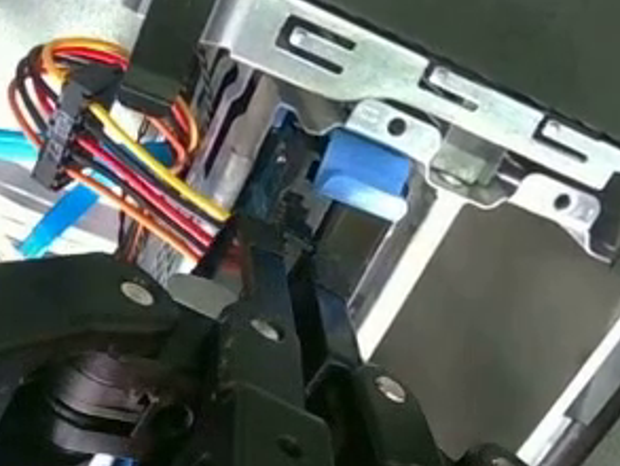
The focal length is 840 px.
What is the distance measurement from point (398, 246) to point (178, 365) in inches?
2.77

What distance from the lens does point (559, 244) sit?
21.9cm

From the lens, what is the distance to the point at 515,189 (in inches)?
6.36

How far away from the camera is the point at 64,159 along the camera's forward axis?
156 mm

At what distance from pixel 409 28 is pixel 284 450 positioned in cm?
7.0

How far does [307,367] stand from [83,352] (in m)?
0.045

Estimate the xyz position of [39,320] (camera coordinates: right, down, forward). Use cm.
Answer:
(-3.1, 1.0, 9.2)

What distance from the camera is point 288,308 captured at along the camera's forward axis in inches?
5.15

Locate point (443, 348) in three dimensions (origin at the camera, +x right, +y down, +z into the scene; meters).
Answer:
(0.041, 0.036, 0.266)

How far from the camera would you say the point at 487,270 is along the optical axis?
257mm

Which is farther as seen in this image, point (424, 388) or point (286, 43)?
point (424, 388)

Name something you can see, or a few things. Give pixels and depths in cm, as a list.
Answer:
- blue bracket (360, 172): 15.6 cm

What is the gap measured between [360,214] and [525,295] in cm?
8.1

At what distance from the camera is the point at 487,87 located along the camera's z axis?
142 mm

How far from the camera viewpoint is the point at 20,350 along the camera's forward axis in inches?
3.45

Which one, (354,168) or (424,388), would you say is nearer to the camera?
(354,168)

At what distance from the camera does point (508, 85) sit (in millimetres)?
137

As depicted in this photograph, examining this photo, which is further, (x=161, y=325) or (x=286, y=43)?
(x=286, y=43)
